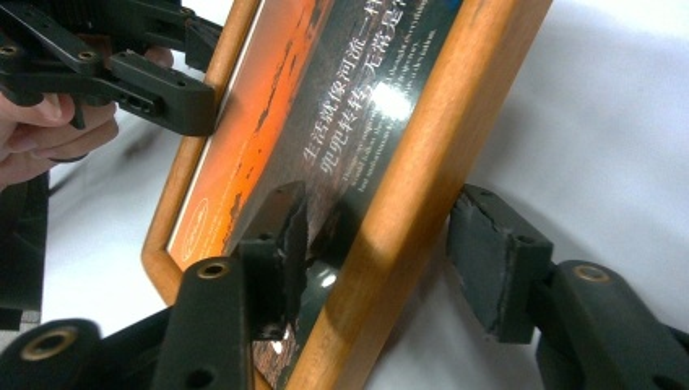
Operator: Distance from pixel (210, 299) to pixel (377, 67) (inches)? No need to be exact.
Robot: 3 inches
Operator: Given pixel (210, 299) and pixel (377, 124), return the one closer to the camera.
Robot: pixel (210, 299)
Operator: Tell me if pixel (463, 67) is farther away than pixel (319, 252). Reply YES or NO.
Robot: NO
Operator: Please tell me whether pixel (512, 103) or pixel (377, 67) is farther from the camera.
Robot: pixel (512, 103)
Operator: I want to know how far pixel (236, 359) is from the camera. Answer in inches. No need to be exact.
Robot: 2 inches
